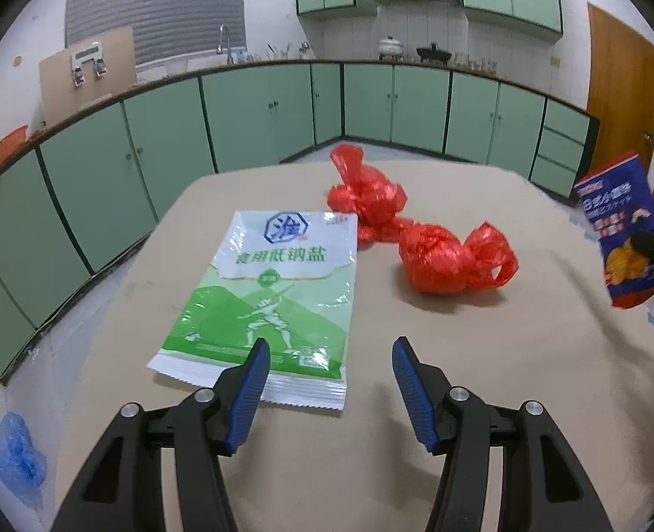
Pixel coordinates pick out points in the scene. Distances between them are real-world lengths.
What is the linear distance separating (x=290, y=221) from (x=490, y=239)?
6.37 inches

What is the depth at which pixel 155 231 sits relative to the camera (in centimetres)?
26.7

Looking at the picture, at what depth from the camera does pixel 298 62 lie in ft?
4.825

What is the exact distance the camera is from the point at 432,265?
16.5 cm

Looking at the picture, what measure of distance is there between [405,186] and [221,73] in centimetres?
138.7

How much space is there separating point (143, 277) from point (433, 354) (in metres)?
0.245

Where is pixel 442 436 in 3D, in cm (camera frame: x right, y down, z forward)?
(3.2, 4.7, 5.9)

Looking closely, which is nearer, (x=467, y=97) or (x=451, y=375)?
(x=451, y=375)

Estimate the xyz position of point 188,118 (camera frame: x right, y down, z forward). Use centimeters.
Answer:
(-70.1, -74.7, 108.0)

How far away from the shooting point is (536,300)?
6.57 inches

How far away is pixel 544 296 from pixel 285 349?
0.208 meters

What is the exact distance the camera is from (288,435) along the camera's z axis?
0.113 metres

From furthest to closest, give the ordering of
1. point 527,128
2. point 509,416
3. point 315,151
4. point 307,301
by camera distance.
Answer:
point 315,151 → point 527,128 → point 307,301 → point 509,416

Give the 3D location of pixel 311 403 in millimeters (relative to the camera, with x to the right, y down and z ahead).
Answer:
(-8, 69, 121)

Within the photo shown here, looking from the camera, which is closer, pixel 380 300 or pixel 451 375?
pixel 451 375

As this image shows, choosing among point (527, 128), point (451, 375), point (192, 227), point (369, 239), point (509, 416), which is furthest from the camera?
point (527, 128)

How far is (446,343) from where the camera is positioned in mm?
150

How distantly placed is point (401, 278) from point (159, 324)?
7.24 inches

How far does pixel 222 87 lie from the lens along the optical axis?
1139mm

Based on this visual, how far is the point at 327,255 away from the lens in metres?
0.194

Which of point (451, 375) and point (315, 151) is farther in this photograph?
point (315, 151)

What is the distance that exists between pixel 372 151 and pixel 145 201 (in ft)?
5.531

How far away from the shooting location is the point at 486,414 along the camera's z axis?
60mm
